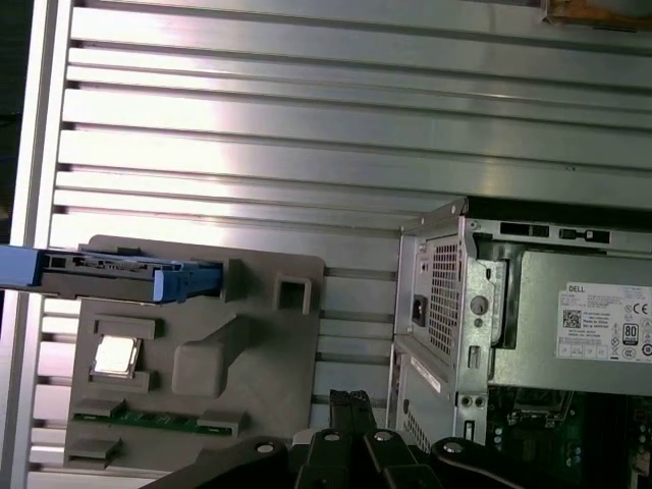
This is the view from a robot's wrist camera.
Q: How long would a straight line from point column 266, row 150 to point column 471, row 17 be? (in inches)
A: Around 9.3 inches.
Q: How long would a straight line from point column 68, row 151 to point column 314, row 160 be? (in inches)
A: Around 9.1 inches.
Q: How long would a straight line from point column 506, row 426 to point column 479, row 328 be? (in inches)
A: Around 8.2 inches.
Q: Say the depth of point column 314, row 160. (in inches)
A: Around 14.9 inches.
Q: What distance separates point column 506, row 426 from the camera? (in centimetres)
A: Around 35.5 centimetres.
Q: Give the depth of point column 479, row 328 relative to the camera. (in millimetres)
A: Around 205 millimetres.
